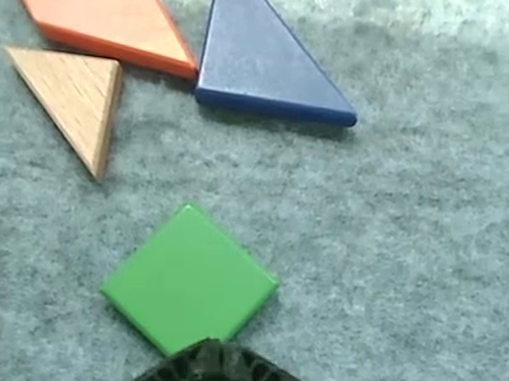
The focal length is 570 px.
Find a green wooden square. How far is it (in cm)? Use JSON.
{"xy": [189, 280], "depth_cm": 15.7}
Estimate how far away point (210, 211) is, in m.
0.170
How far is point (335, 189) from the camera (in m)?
0.173
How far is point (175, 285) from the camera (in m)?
0.156
